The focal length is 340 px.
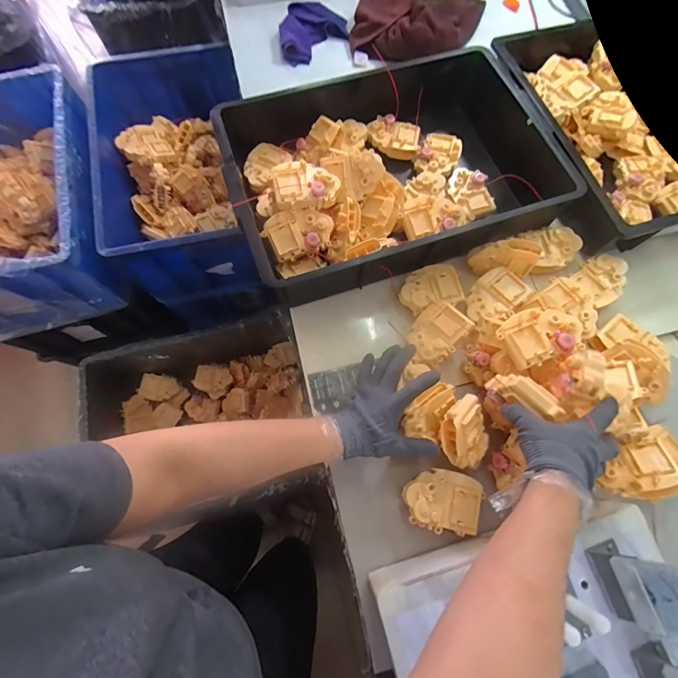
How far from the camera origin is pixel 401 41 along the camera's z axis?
701mm

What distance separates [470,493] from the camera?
1.440 feet

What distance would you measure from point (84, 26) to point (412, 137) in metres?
1.520

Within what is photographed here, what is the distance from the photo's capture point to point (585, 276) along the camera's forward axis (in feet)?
1.803

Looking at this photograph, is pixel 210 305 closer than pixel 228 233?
No

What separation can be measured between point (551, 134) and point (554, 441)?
488 mm

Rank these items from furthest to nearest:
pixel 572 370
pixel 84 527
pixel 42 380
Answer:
1. pixel 42 380
2. pixel 572 370
3. pixel 84 527

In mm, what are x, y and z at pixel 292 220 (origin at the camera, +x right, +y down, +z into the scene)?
(-69, -174, 509)

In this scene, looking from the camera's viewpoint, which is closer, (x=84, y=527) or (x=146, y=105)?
(x=84, y=527)

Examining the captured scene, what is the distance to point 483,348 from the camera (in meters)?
0.486

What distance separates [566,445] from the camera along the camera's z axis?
31.9 centimetres

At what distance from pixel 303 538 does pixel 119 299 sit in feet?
2.862

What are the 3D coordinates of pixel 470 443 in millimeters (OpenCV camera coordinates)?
(168, 133, 439)

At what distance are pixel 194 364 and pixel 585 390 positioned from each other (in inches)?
37.02

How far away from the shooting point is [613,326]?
522 millimetres

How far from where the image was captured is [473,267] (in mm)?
552

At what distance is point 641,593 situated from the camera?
0.334 meters

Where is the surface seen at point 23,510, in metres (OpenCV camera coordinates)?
(-0.181, 0.098, 0.198)

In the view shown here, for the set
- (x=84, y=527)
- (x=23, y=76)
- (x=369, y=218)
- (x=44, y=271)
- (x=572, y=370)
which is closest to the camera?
(x=84, y=527)

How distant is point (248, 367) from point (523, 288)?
0.744 metres

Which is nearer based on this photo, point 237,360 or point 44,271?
point 44,271

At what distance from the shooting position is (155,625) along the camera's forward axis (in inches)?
8.31

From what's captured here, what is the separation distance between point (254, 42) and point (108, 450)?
0.896 metres
